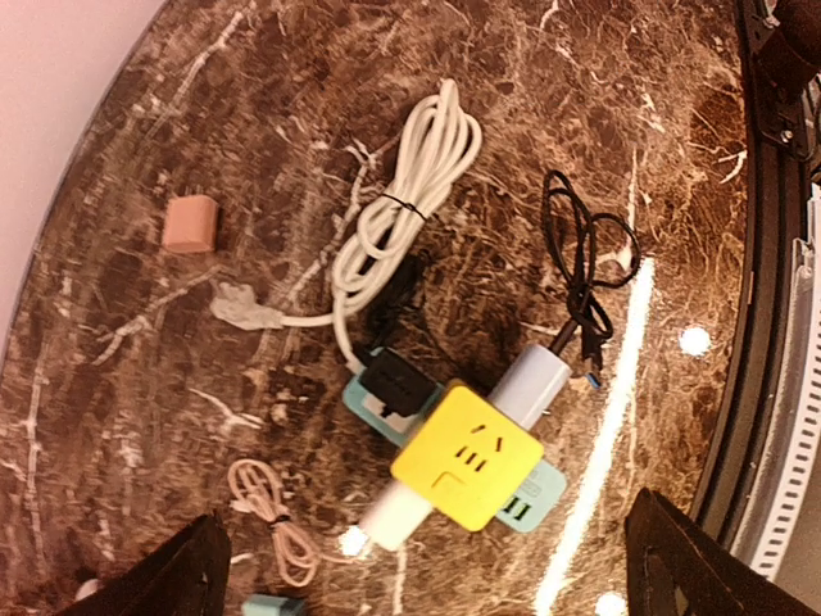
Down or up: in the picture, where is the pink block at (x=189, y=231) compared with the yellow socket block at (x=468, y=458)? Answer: Up
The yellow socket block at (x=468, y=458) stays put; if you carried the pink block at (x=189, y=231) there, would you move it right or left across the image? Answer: Right
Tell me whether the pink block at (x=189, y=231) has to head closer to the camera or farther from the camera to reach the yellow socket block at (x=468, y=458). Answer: Closer
